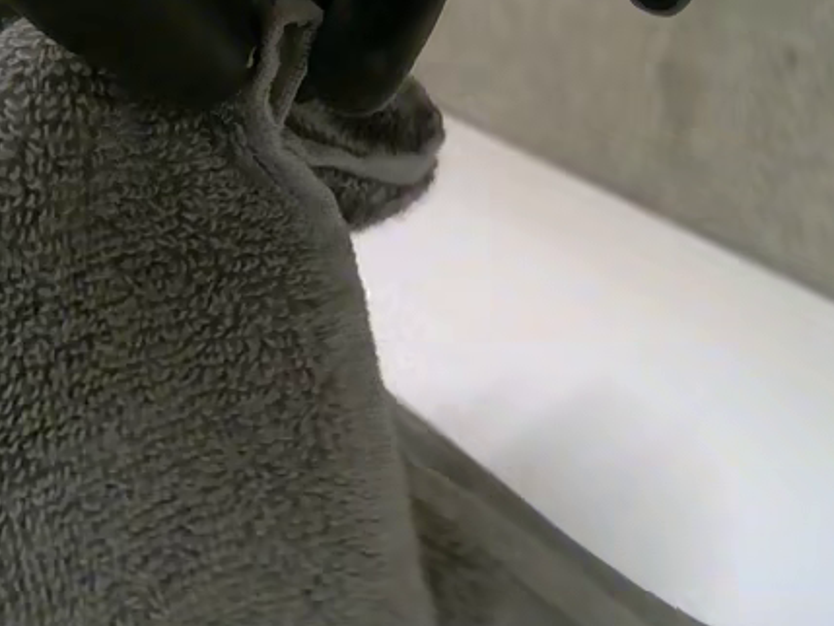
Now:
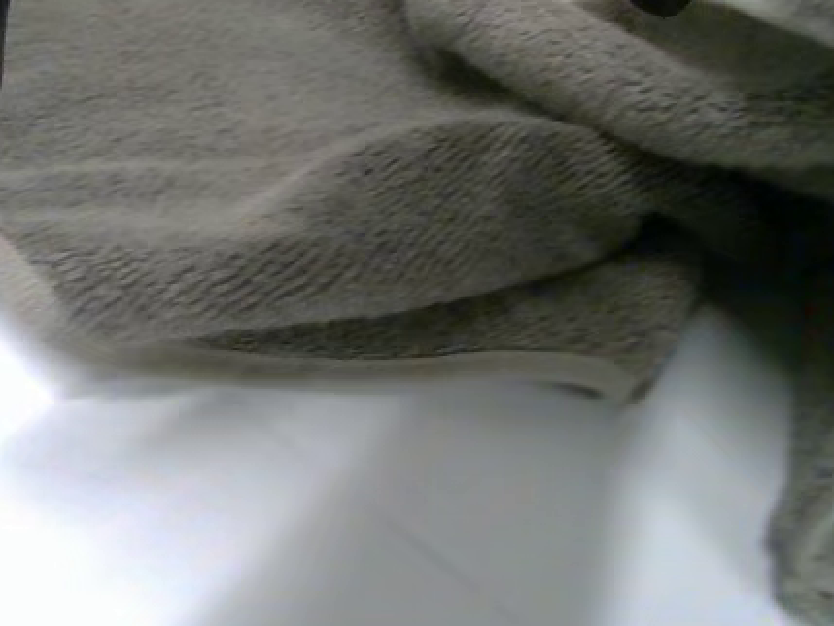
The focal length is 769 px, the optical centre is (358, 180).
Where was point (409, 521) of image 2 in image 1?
out of view
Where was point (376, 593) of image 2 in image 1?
out of view
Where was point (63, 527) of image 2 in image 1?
out of view
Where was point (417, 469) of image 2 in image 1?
out of view
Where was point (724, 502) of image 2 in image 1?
out of view
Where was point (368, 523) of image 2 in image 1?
out of view
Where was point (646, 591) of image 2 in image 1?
out of view
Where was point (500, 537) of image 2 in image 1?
out of view
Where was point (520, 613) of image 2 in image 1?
out of view
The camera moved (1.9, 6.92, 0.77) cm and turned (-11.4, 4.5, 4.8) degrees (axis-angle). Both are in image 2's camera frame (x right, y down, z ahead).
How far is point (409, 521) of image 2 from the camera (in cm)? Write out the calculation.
In image 1: out of view, so can't triangulate
Depth ≈ 15.5 cm
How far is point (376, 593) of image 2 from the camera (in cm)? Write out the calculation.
In image 1: out of view, so can't triangulate
Depth ≈ 14.2 cm
